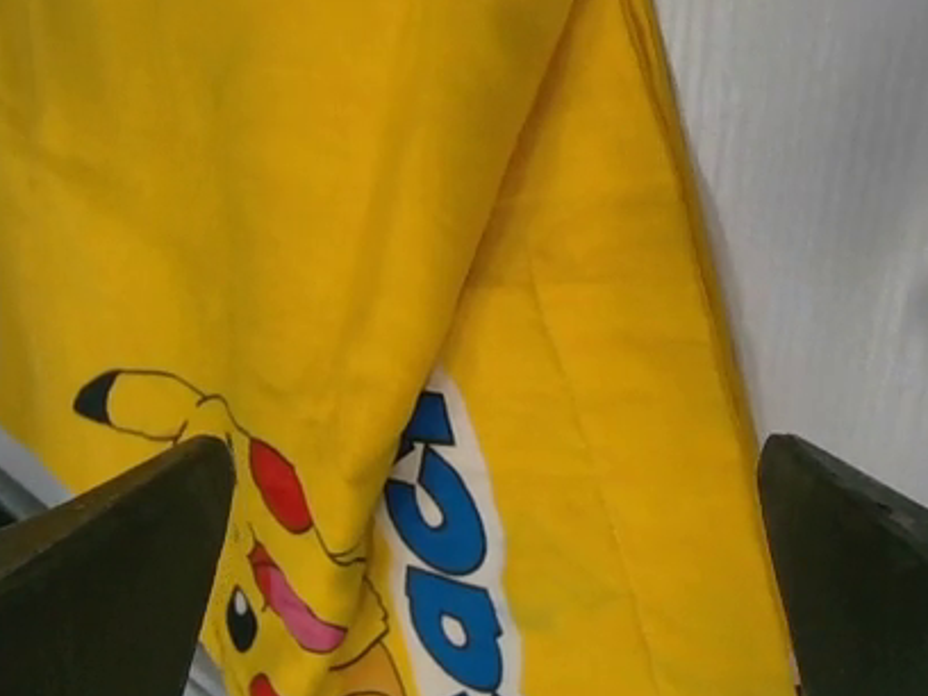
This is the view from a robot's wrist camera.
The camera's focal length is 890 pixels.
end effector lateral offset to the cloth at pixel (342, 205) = 4.6 centimeters left.
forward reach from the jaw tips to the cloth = 11.3 centimeters.
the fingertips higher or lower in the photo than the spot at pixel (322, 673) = Higher.
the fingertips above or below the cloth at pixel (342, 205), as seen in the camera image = Below.
